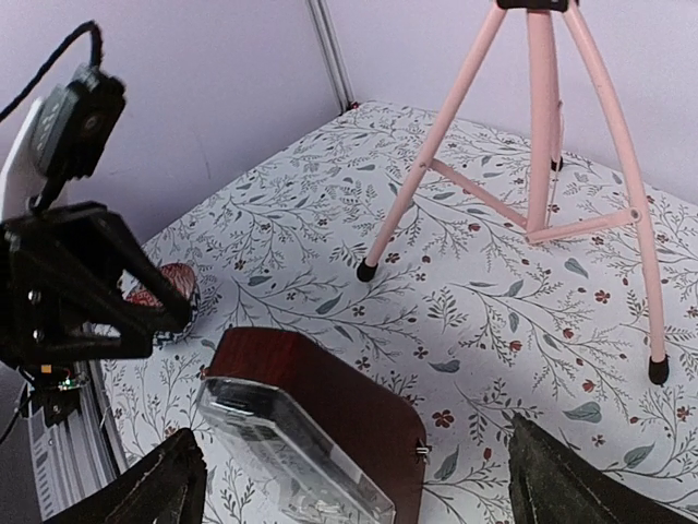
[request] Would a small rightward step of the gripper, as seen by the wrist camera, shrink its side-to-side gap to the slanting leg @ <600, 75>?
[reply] yes
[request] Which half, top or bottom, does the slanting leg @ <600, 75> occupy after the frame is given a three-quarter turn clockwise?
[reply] top
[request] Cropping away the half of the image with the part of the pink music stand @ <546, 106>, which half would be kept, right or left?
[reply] left
